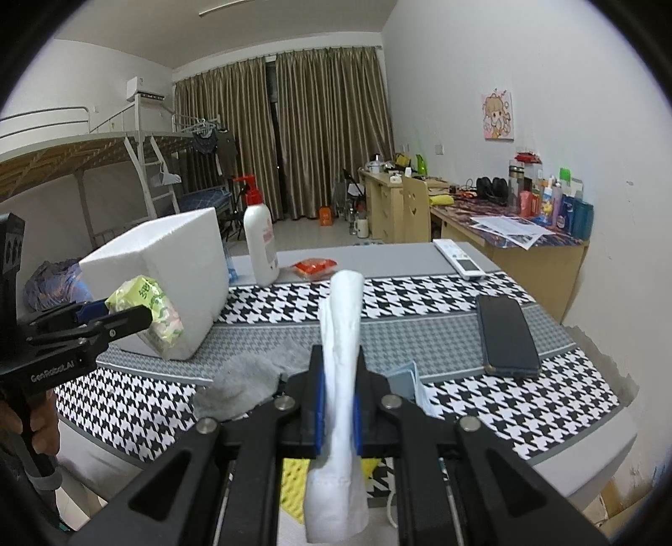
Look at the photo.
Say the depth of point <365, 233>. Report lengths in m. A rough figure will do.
around 2.89m

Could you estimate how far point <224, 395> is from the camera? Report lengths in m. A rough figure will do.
around 0.23m

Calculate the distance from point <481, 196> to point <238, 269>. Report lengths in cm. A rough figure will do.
around 123cm

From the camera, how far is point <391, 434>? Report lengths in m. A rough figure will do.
around 0.06m

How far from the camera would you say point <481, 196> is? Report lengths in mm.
around 1141mm

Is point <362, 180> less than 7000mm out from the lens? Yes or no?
yes

